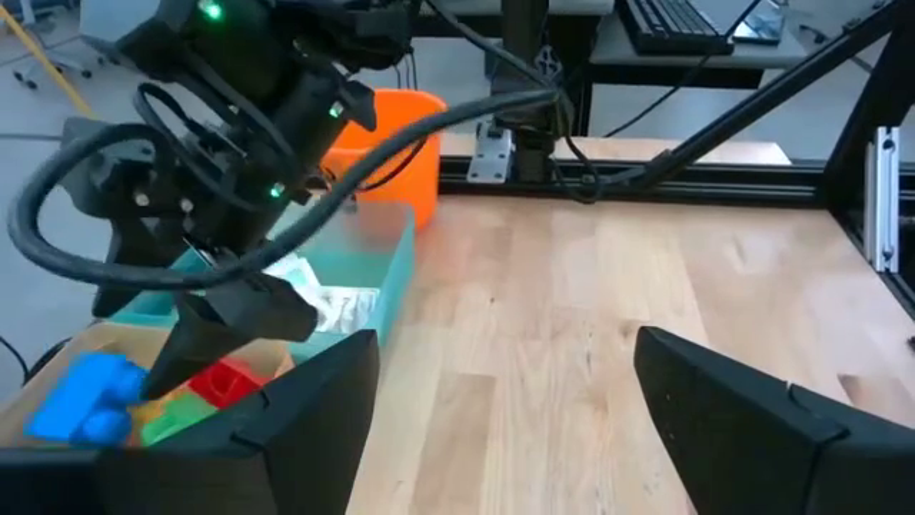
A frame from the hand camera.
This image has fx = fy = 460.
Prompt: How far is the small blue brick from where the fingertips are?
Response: ~14.2 in.

